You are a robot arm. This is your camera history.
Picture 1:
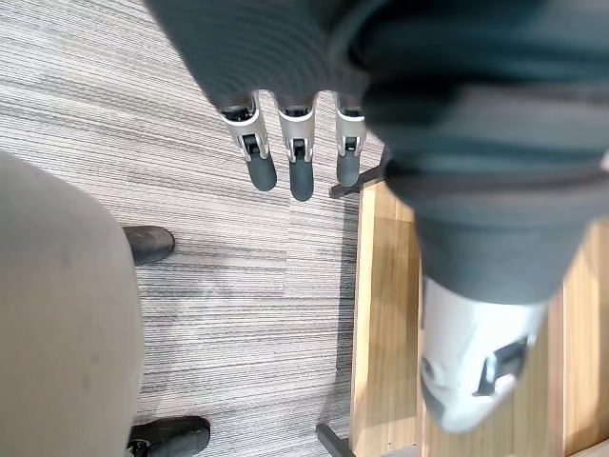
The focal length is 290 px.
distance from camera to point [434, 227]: 2.3 in
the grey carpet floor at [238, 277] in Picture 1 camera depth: 22.6 in
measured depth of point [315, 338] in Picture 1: 25.4 in
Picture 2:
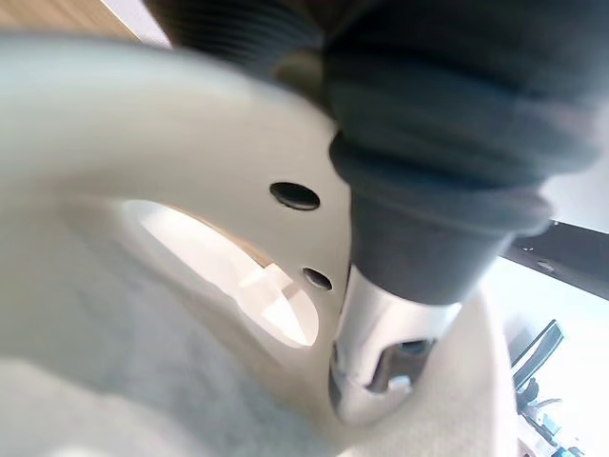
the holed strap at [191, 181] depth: 3.5 in
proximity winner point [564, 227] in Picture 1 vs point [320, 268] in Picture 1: point [564, 227] in Picture 1
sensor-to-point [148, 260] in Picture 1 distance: 18.2 in
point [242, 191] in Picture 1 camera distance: 23.0 in
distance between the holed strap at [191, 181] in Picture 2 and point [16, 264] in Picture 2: 3.4 in
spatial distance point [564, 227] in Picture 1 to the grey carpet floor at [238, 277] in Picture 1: 22.2 in
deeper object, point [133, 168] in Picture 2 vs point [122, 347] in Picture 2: point [122, 347] in Picture 2
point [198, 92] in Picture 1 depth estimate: 21.8 in
